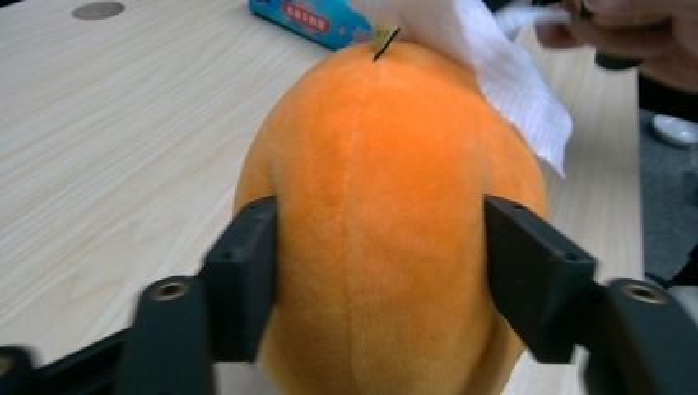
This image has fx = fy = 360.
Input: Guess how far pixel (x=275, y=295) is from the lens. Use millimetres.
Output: 82
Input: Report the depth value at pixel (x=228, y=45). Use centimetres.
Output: 33.2
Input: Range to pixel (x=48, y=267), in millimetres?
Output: 177
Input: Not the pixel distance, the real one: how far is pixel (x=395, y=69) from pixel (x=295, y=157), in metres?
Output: 0.037
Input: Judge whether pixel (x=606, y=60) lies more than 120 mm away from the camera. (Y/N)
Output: Y
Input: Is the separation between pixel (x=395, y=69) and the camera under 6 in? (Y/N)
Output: Y
